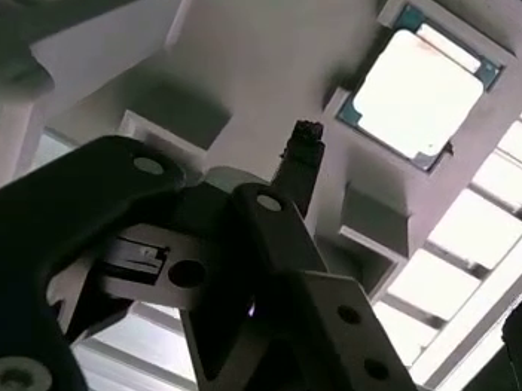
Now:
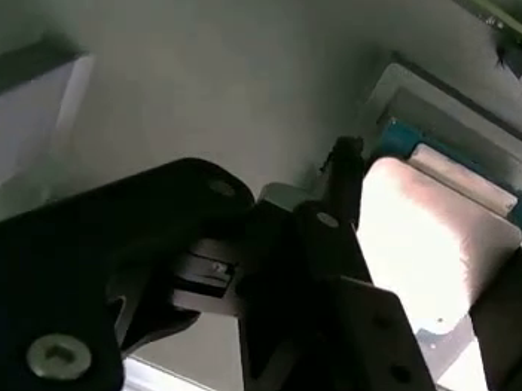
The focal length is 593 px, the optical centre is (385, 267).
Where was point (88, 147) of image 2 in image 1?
[190, 45]
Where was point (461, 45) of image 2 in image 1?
out of view
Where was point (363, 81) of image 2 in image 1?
out of view
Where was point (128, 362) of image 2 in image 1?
hidden
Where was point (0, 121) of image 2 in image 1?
[154, 11]
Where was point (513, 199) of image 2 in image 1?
[478, 68]
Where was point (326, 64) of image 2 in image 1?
out of view
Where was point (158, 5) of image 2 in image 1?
out of view
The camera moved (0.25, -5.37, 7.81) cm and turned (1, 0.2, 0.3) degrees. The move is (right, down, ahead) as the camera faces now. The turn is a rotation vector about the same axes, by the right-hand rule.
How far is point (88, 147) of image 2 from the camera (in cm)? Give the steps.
Match in image 1: (190, 45)
Lens distortion: small
With the camera's turn undone = (190, 45) rotated by (-1, -0.2, -0.3) degrees = (188, 57)
Parallax in x = 188 − 88 = 100 px
Pixels from centre = 188 − 385 = -197 px
Depth = (focal length × move right − pixels from centre × move ahead) ÷ parallax = (593 × 0.25 − (-197) × 7.81) ÷ 100 = (148.25 − (-1538.57)) ÷ 100 = 1686.82 ÷ 100 = 16.9 cm
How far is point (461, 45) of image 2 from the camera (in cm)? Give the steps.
Match in image 1: out of view, so can't triangulate
Depth ≈ 15.3 cm
